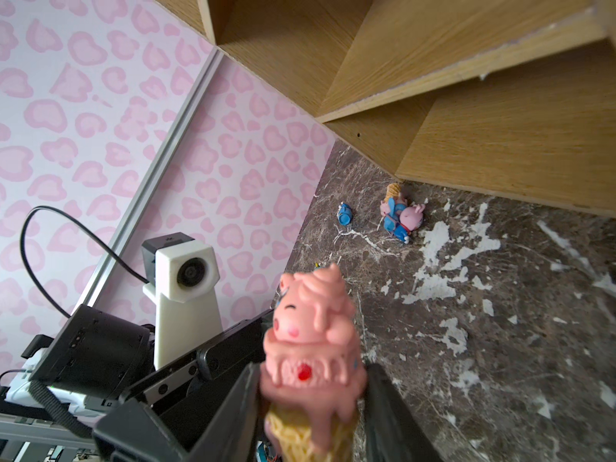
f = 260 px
**Could you figure out which of the surface at (x=428, y=237) and the surface at (x=365, y=175) is farther away?**
the surface at (x=365, y=175)

**I'd like to know the distance between the surface at (x=428, y=237) and the surface at (x=98, y=367). (in centimeters)**
about 35.0 cm

**The surface at (x=349, y=373) vs the surface at (x=15, y=65), which is nearer the lens?**
the surface at (x=349, y=373)

